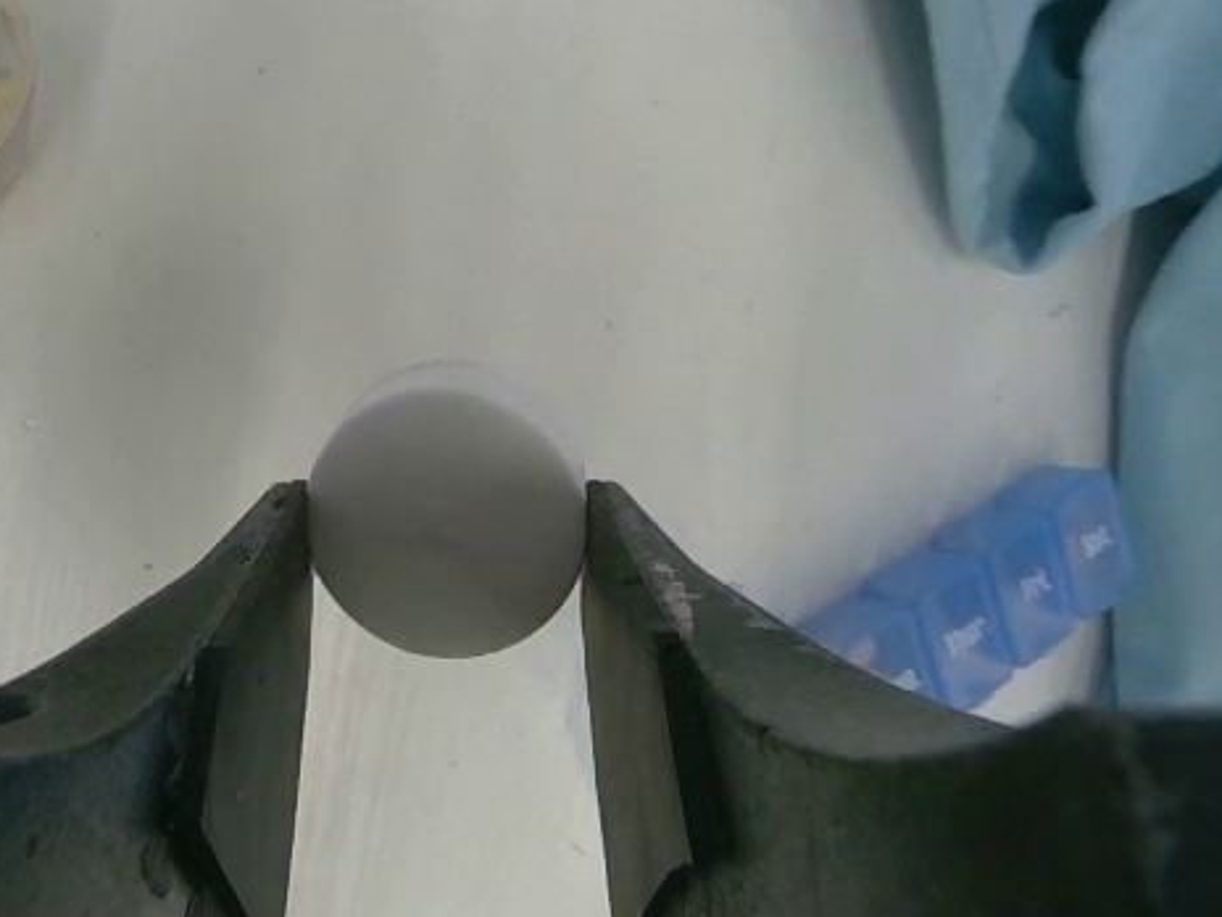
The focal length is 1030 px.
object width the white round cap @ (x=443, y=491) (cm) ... 4
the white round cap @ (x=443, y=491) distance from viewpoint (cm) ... 13
